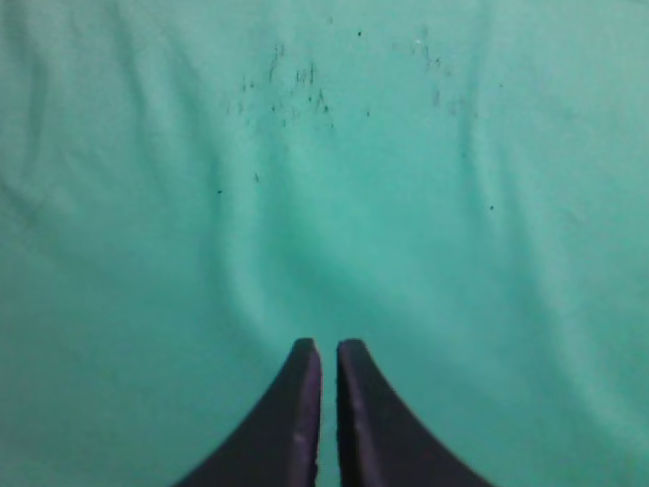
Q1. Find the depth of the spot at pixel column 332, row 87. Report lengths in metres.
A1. 0.267 m

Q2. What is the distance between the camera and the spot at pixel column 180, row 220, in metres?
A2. 0.267 m

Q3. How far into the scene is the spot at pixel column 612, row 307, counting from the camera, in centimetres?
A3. 24.4 cm

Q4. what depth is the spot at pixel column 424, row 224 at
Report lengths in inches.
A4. 10.1 in

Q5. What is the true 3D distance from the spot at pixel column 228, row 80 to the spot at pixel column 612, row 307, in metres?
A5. 0.225 m

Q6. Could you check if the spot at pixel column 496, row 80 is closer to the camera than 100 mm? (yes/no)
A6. no

